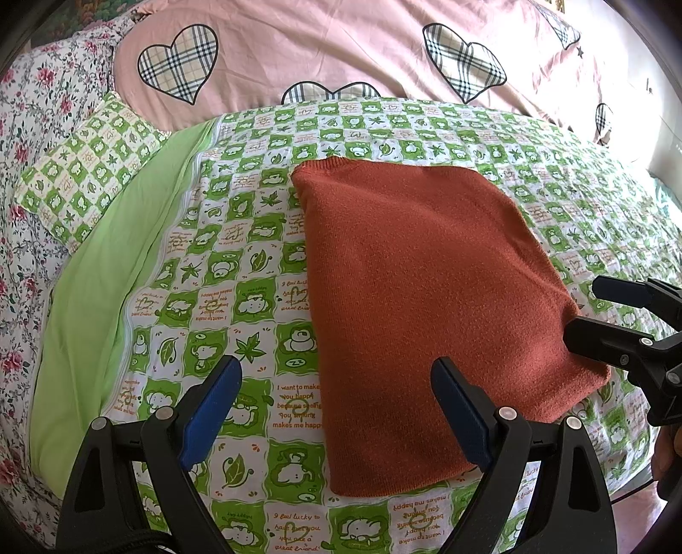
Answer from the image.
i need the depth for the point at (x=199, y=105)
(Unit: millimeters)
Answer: ~415 millimeters
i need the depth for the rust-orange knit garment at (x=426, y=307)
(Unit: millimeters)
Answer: ~169 millimeters
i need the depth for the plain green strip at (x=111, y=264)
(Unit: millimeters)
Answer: ~266 millimeters
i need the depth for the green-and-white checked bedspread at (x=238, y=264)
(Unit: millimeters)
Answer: ~253 millimeters
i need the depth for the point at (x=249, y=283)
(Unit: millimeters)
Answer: ~237 millimeters
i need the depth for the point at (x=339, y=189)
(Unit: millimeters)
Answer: ~243 millimeters
